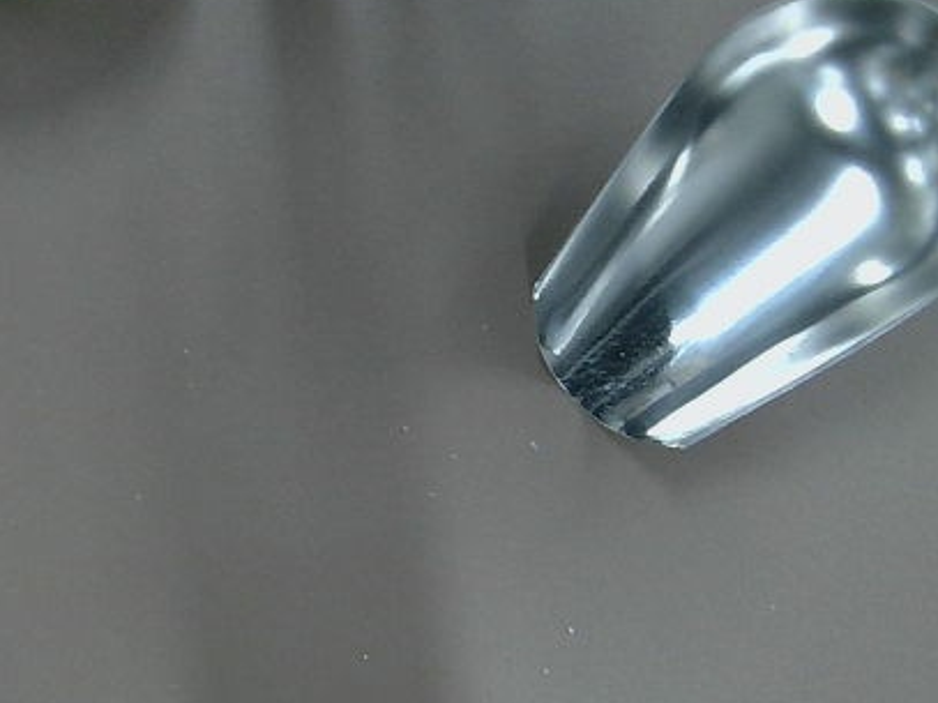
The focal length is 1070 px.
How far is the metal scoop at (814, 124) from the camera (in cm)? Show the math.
True size ≈ 10.0 cm
Endpoints: (751, 19), (923, 306)
Size in pixels = √((923 - 751)² + (306 - 19)²) = 335 px
Distance = focal length × true size / size in pixels = 1070 × 10.0 / 335 = 31.9 cm
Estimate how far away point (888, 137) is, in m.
0.315
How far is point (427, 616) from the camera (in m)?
0.364
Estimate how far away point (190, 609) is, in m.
0.377
